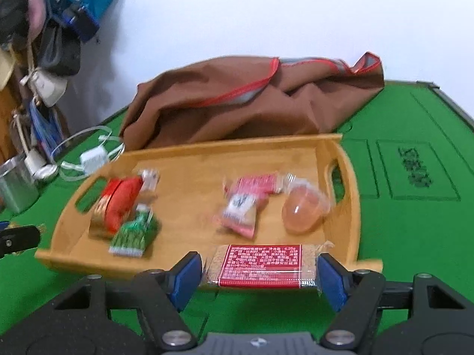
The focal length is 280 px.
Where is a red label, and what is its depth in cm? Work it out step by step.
Location: (249, 266)
Opposite edges: (222, 266), (301, 266)
Apparent span = 301 - 222 = 79 px
Actual span ~ 4.2 cm
Distance from the camera = focal length * actual span / apparent span = 280 * 4.2 / 79 = 14.9 cm
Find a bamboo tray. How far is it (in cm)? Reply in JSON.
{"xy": [192, 172], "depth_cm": 39.7}
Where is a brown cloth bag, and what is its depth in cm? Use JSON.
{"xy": [230, 97], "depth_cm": 39.1}
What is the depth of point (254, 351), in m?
0.053
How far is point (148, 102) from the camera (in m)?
0.442
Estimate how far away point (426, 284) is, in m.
0.078
